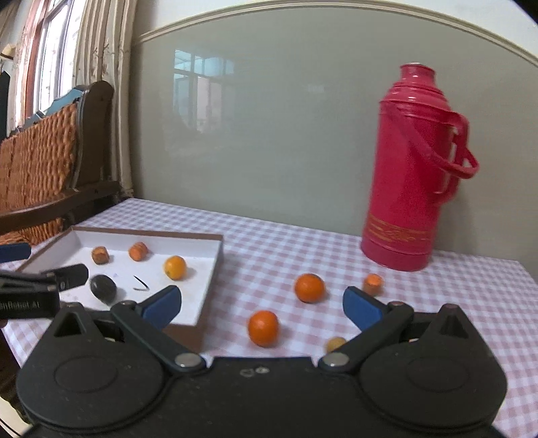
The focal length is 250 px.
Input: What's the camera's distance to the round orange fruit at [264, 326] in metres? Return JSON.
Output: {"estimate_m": 0.245}
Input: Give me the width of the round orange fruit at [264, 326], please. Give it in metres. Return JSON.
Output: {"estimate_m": 0.032}
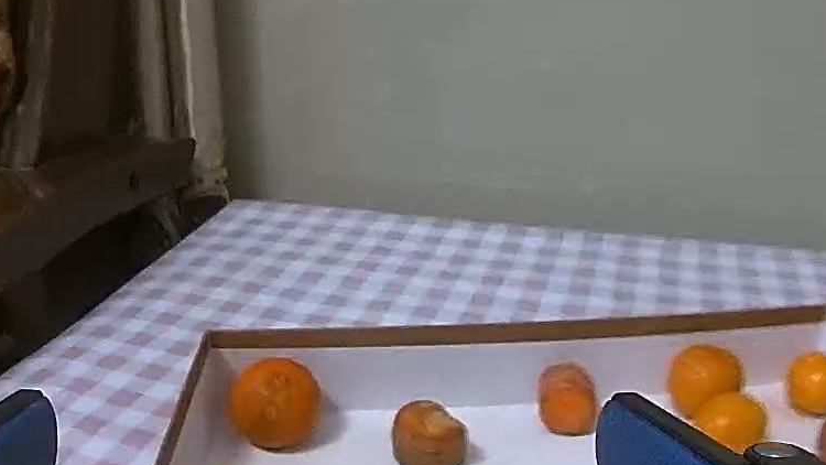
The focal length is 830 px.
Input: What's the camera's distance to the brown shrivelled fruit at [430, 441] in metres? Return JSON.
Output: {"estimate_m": 0.340}
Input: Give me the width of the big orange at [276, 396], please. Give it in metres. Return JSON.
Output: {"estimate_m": 0.041}
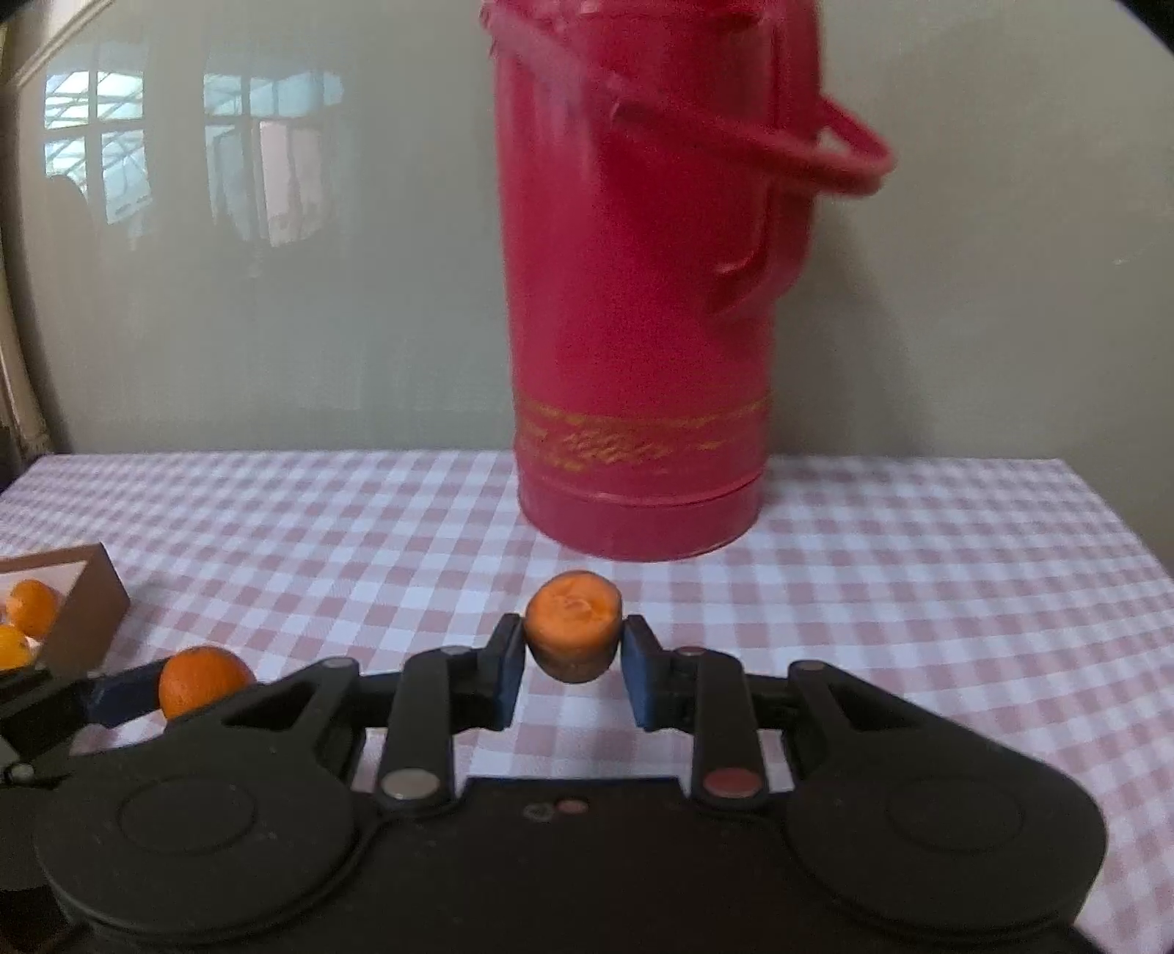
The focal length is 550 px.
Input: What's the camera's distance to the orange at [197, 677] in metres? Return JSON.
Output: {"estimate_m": 0.149}
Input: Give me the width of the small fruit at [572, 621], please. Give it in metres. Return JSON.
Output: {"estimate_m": 0.023}
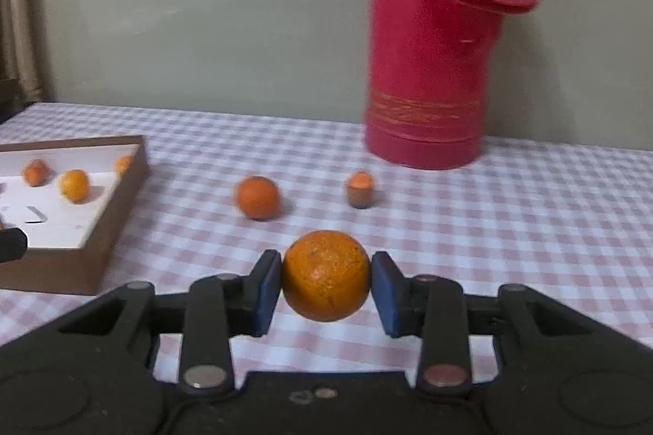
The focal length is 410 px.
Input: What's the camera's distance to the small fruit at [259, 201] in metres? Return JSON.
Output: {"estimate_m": 0.356}
